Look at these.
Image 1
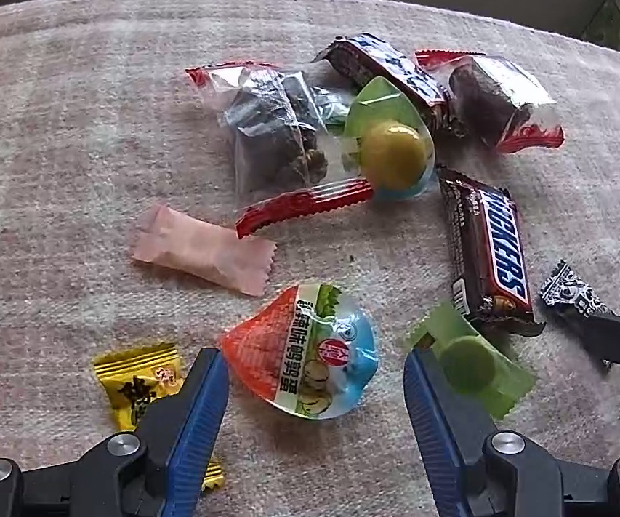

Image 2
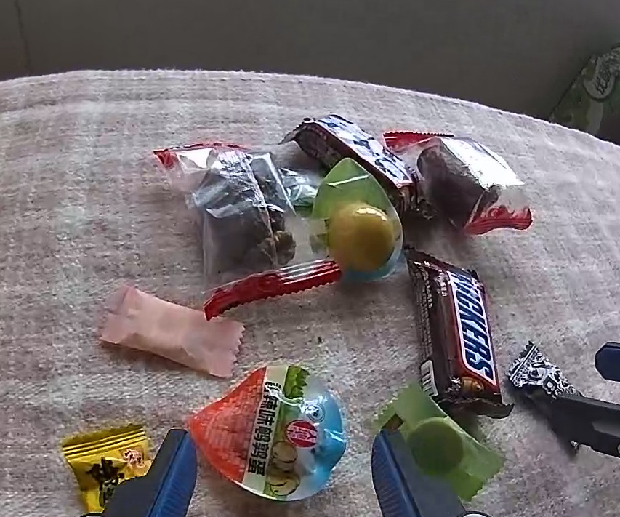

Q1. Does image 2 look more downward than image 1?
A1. no

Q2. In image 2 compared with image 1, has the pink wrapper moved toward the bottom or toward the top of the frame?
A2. toward the bottom

